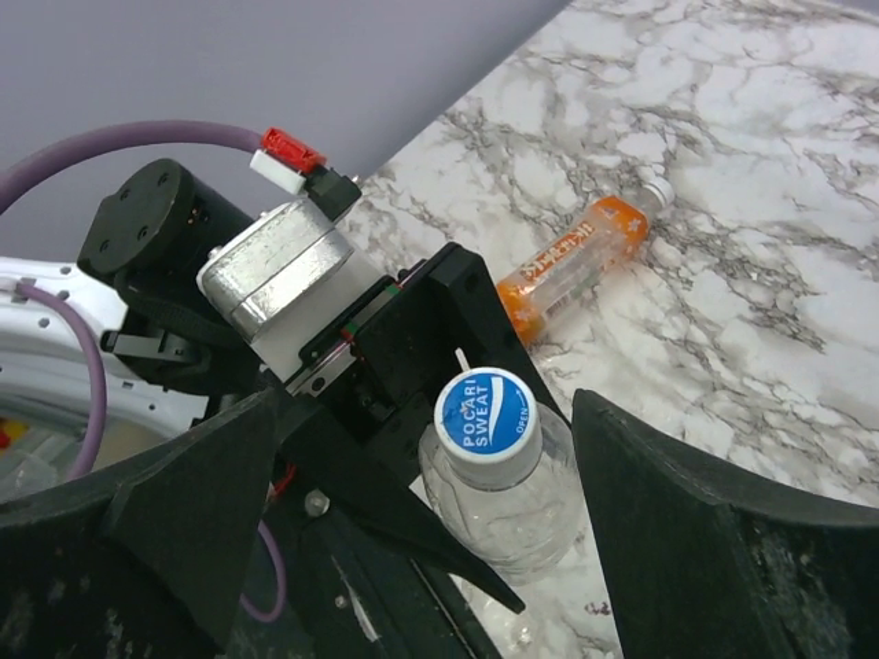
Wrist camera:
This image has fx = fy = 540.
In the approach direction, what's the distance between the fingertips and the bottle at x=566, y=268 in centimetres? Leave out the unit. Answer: 30.0
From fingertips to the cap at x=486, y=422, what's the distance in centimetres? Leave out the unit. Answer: 1.9
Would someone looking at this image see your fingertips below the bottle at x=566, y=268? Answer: yes
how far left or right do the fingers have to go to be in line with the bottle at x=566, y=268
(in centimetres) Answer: right: 12.5
